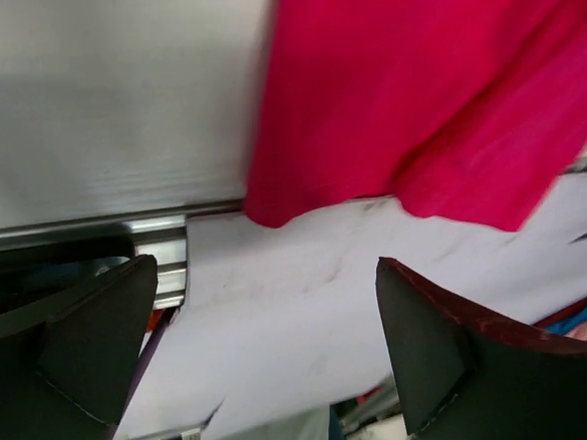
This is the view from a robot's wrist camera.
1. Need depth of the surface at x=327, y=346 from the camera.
Approximately 16 in
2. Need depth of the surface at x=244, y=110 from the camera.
Approximately 5 in
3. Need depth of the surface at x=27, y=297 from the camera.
Approximately 7 in
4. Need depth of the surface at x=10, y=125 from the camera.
Approximately 4 in
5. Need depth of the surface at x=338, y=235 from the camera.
Approximately 9 in
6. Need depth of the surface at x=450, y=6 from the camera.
Approximately 5 in
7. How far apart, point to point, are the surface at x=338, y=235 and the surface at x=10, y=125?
Approximately 6 in
